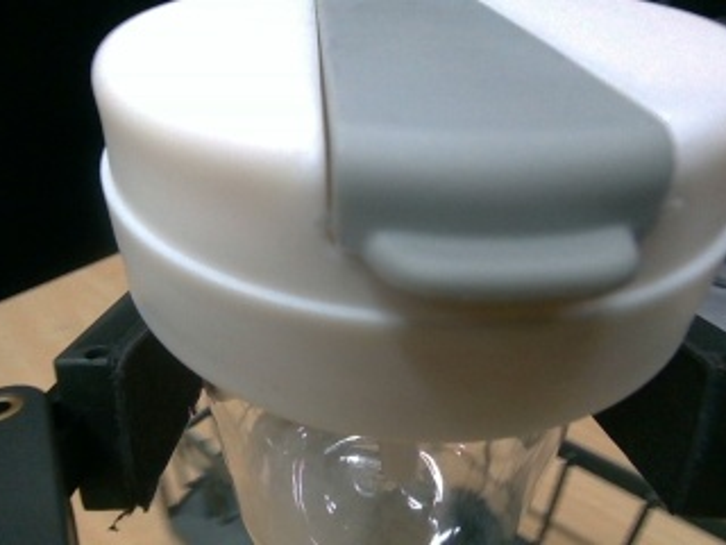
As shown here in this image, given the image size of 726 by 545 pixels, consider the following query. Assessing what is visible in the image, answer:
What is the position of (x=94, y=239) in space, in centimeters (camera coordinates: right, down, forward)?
(-40.0, -4.9, 70.9)

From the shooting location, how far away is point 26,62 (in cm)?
57.5

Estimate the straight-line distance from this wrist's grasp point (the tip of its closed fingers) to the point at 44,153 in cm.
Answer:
68.5

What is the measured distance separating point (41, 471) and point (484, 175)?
0.178 feet

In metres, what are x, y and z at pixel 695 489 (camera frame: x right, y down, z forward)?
(0.047, 0.031, 0.072)

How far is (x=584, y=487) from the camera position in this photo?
28.8cm

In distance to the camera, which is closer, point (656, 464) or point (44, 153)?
point (656, 464)

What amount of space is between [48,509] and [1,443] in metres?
0.01

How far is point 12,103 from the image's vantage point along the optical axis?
581 mm

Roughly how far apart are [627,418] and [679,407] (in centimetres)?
1.2

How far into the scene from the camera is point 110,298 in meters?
0.44

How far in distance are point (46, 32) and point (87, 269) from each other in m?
0.32

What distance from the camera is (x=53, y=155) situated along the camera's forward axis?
0.63 meters

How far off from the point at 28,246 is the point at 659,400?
0.77 m

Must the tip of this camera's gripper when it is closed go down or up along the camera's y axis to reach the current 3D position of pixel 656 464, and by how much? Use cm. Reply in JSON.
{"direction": "down", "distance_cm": 2.3}

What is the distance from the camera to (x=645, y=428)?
0.261ft

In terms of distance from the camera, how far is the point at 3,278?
643 mm

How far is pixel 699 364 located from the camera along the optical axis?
0.07 metres

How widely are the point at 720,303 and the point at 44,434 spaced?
6.110ft

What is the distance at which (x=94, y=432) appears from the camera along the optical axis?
6.6 centimetres

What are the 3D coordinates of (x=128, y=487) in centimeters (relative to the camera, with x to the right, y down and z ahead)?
(-3.4, 3.1, 6.9)
